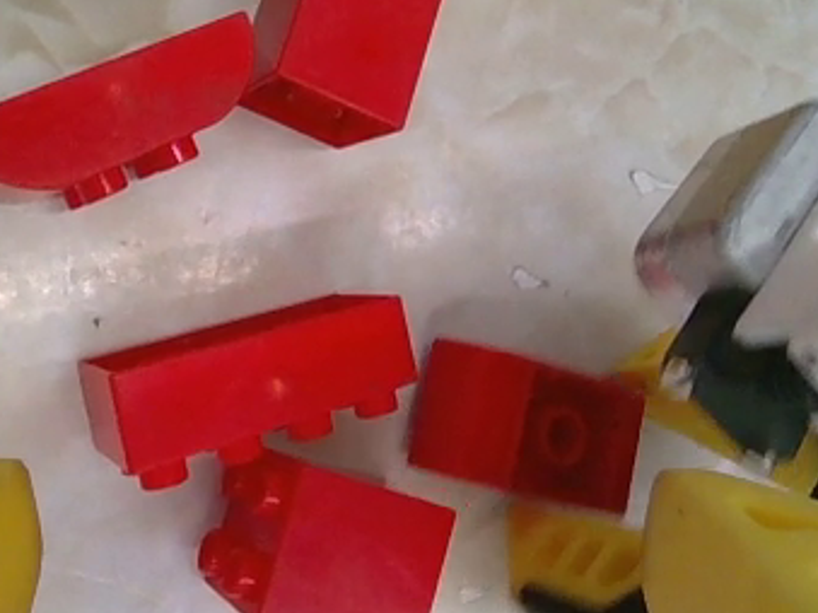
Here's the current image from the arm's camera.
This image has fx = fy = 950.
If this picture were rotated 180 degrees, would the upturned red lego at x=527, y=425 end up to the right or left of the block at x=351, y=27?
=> Left
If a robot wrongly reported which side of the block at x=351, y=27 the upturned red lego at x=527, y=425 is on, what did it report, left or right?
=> Left
